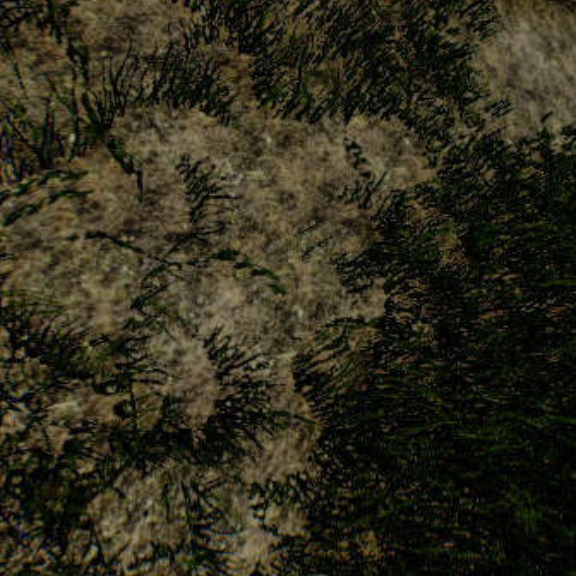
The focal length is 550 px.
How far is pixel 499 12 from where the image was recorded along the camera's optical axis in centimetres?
421

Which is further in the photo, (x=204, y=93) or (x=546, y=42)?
(x=546, y=42)

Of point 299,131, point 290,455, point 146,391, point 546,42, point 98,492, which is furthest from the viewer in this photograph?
point 546,42

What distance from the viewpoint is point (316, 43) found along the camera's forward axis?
3.38 meters

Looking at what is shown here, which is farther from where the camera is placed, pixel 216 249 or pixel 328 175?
pixel 328 175

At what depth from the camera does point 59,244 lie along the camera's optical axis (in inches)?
103

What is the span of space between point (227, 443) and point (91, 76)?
6.19 feet

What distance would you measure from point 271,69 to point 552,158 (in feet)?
8.05

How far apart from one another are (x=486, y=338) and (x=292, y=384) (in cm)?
107

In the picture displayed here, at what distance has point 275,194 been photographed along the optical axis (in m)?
3.07

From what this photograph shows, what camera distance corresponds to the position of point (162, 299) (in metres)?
2.75

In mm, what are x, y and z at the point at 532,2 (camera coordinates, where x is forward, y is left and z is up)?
(4435, -2242, 2620)

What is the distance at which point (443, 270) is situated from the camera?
3.19 m

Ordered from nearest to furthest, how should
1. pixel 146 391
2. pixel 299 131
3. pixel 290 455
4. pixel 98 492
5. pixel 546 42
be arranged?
pixel 98 492
pixel 146 391
pixel 290 455
pixel 299 131
pixel 546 42

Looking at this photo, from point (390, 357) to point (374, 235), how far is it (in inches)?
28.3

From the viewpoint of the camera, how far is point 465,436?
289 centimetres

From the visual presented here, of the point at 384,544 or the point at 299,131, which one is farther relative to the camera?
the point at 299,131

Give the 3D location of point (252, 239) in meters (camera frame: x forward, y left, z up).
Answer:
(2.98, 0.17, 0.28)

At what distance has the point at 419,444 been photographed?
2845 mm

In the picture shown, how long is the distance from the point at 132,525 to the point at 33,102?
1.92m

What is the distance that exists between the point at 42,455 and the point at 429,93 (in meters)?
3.08

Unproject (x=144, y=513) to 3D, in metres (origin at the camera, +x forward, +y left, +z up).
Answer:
(2.46, 0.53, -0.86)

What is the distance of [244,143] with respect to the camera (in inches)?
120
